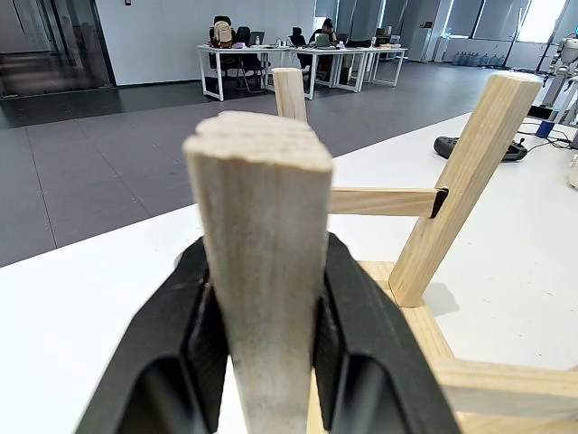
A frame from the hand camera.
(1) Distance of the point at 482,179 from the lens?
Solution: Approx. 0.216 metres
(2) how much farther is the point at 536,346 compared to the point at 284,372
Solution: Approx. 0.201 metres
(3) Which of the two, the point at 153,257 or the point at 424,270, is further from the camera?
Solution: The point at 153,257
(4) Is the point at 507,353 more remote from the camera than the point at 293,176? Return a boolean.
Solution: True
